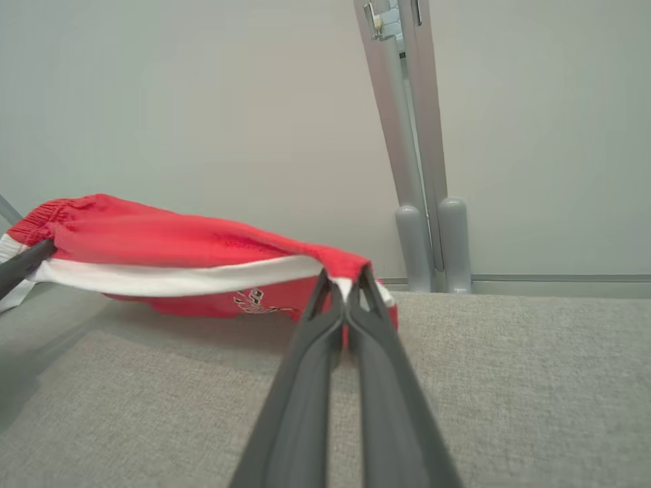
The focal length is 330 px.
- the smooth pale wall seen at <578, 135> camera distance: 0.333 meters
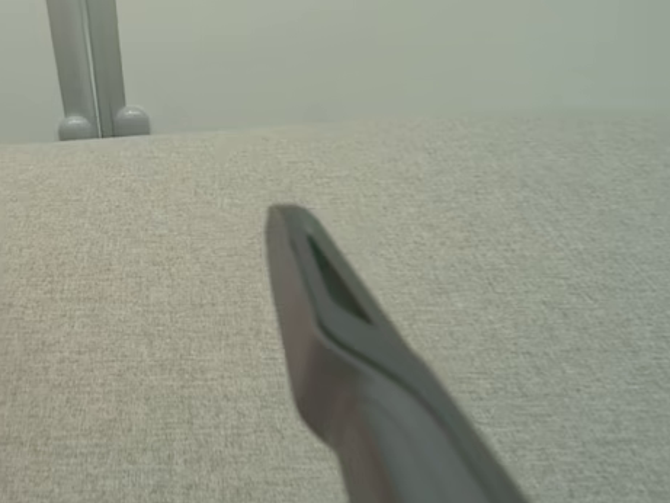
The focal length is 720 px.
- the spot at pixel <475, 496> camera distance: 0.075 meters
